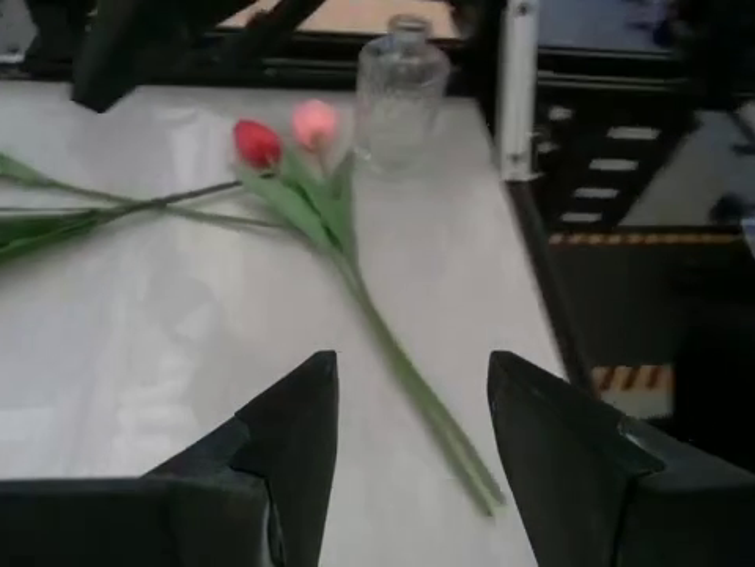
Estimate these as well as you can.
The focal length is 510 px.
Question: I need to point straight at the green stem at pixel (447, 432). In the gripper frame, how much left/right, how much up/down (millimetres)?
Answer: 35 mm to the right, then 120 mm down.

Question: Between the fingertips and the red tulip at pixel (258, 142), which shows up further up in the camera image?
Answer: The red tulip at pixel (258, 142).

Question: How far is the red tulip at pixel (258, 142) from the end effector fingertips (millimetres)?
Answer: Approximately 319 mm.

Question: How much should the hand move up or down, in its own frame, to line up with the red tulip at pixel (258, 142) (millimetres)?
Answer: 28 mm up.

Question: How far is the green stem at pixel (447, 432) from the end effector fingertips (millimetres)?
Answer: Approximately 194 mm.

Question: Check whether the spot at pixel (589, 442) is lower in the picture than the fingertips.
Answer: Yes.

